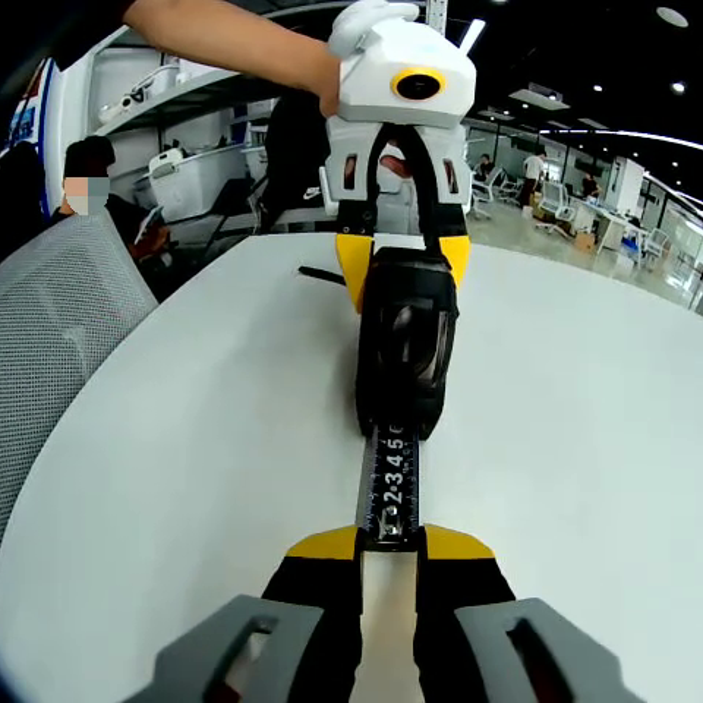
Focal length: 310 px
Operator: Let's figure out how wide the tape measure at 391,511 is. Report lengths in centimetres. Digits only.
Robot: 2
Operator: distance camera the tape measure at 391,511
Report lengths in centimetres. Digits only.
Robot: 12
